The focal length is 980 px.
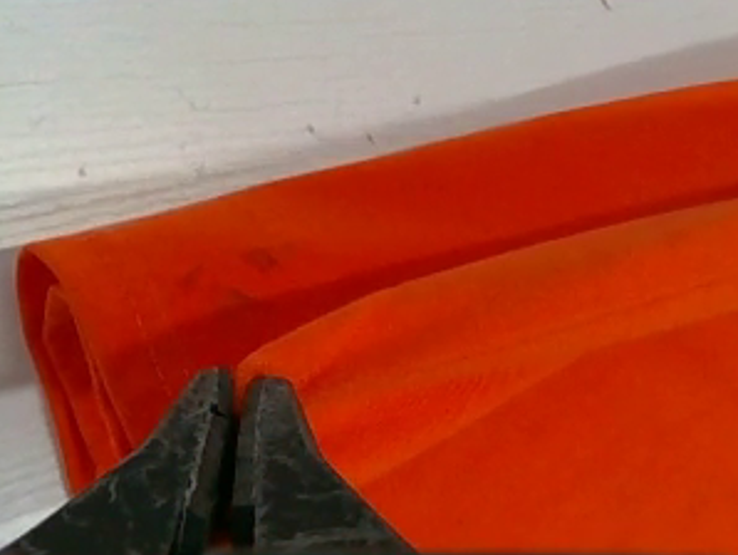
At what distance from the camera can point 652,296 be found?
0.229m

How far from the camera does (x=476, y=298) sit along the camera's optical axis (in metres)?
0.207

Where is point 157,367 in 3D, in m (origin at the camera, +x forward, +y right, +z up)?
(0.196, -0.043, -0.019)

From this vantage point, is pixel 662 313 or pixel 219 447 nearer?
pixel 219 447

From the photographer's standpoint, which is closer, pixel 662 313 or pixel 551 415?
pixel 662 313

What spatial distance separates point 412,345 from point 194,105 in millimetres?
80

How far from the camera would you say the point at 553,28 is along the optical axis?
30.7cm

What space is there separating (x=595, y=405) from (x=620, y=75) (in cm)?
10.7

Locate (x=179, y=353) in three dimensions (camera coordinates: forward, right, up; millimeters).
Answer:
(201, -40, -16)

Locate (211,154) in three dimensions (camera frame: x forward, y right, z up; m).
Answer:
(0.229, -0.037, 0.029)

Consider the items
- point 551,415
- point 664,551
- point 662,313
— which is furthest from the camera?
point 664,551

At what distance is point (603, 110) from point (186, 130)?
0.421ft

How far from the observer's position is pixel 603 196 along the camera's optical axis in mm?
273

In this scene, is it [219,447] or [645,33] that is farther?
[645,33]

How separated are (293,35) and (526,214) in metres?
0.076

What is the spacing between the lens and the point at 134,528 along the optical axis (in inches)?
3.37

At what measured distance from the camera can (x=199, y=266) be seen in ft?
0.690

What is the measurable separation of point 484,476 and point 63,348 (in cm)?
13.6

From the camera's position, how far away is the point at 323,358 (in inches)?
7.09

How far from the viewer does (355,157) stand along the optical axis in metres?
0.255

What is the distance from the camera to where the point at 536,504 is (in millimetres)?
296

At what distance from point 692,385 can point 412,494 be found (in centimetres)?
12.8

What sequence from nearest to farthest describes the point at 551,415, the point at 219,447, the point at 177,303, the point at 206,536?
the point at 206,536, the point at 219,447, the point at 177,303, the point at 551,415
